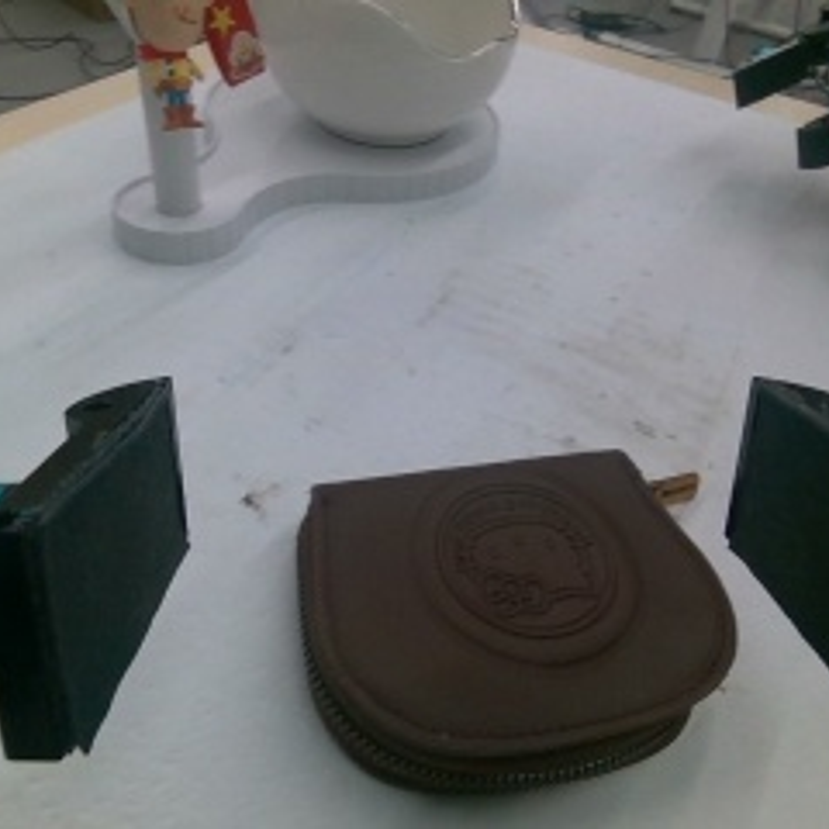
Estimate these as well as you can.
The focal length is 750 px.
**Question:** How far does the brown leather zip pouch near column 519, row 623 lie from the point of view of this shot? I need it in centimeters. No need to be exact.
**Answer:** Close to 18 cm.

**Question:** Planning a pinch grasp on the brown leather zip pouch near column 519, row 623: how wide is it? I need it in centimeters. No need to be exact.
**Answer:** Maybe 11 cm.

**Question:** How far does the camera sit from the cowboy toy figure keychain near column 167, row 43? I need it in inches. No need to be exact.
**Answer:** Depth: 11 in.

